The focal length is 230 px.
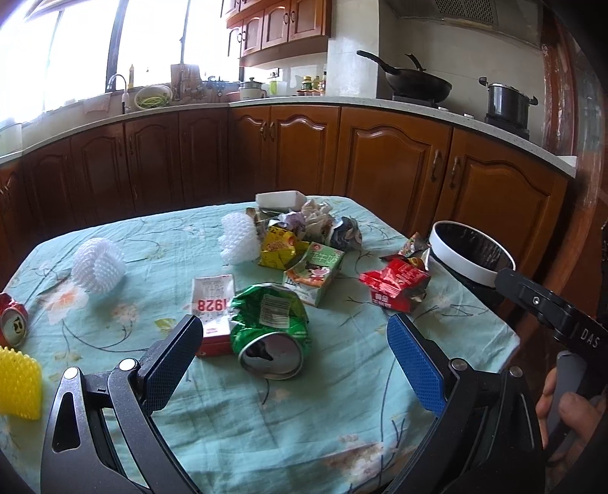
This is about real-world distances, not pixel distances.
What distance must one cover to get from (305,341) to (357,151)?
82.3cm

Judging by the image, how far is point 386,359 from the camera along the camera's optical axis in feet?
0.635

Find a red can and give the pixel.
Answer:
(13, 317)

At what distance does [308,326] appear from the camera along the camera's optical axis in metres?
0.230

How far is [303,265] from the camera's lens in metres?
0.277

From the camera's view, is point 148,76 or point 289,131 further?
point 148,76

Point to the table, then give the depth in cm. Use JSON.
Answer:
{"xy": [312, 426], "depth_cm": 13.9}

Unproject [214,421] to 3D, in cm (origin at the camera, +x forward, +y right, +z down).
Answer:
(13.5, -5.9, 12.9)

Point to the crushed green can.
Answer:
(271,330)

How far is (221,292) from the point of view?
227mm

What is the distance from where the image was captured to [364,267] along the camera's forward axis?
324 millimetres

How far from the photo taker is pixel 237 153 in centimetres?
140.7

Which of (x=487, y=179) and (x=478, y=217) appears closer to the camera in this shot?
(x=487, y=179)

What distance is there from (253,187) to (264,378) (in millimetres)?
1344

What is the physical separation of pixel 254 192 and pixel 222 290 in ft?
4.143

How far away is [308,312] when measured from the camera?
0.248 metres

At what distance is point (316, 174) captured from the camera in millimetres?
1024

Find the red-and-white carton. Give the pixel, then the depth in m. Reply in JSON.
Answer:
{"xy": [214, 308], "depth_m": 0.209}

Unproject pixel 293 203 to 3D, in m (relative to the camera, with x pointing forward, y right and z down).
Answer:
(0.369, 0.001, -0.073)

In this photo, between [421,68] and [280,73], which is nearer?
[421,68]

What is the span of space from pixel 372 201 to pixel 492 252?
547 mm
